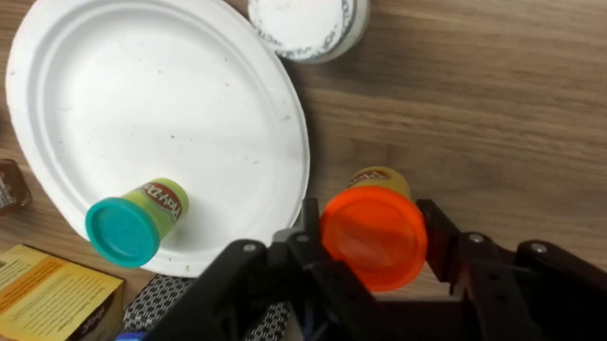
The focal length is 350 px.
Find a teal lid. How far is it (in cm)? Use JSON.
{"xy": [137, 222], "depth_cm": 22.0}
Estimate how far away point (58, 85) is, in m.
0.246
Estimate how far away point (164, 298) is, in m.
0.265
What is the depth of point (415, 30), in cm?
19.6
